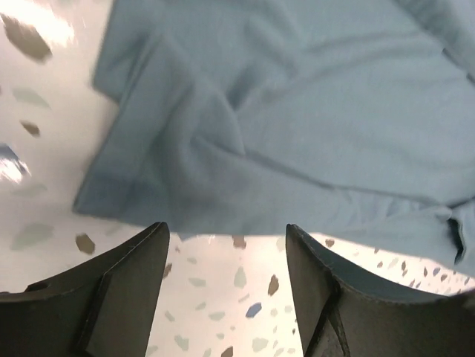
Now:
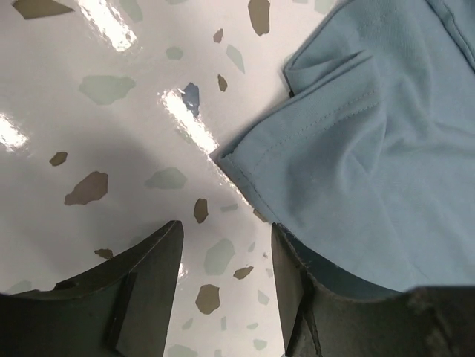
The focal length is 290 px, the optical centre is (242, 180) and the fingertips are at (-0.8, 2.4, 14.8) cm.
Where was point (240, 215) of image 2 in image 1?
[124, 231]
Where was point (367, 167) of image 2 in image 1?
[227, 141]
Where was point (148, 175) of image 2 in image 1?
[7, 242]
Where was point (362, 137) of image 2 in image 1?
[200, 119]
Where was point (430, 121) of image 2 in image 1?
[296, 51]
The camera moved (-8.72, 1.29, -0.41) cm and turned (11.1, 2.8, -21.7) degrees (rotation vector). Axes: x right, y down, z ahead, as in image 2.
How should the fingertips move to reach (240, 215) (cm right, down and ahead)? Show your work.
In image 1: (124, 231)
Lens distortion: small
Corrected for the turn = (124, 231) rotated by (-11.1, -2.8, 21.7) degrees = (80, 238)
Disparity in x = 80 - 240 = -160 px
Pixels from centre = 80 - 242 = -162 px
Depth = (focal length * move right - pixels from centre * move ahead) / disparity = (290 * (-8.72) - (-162) * (-0.41)) / (-160) = (-2528.8 - 66.42) / (-160) = -2595.22 / (-160) = 16.2 cm
Right of the camera = (x - centre x) * depth / focal length = (240 - 242) * 16.2 / 290 = -0.1 cm
Down from the camera = (y - centre y) * depth / focal length = (215 - 180) * 16.2 / 290 = 2.0 cm
Offset = (right, down, depth) - fingertips = (-0.1, 2.0, 16.2) - (-0.8, 2.4, 14.8) = (0.7, -0.4, 1.4) cm
Is that point where the fingertips would close? maybe
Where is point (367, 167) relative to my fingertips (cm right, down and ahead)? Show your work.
In image 1: (227, 141)
Lens distortion: small
Corrected for the turn = (227, 141) rotated by (-11.1, -2.8, 21.7) degrees = (218, 191)
Disparity in x = 218 - 367 = -149 px
Pixels from centre = 218 - 242 = -24 px
Depth = (focal length * move right - pixels from centre * move ahead) / disparity = (290 * (-8.72) - (-24) * (-0.41)) / (-149) = (-2528.8 - 9.84) / (-149) = -2538.64 / (-149) = 17.0 cm
Right of the camera = (x - centre x) * depth / focal length = (367 - 242) * 17.0 / 290 = 7.3 cm
Down from the camera = (y - centre y) * depth / focal length = (167 - 180) * 17.0 / 290 = -0.8 cm
Offset = (right, down, depth) - fingertips = (7.3, -0.8, 17.0) - (-0.8, 2.4, 14.8) = (8.1, -3.2, 2.2) cm
Is that point where the fingertips would close? no
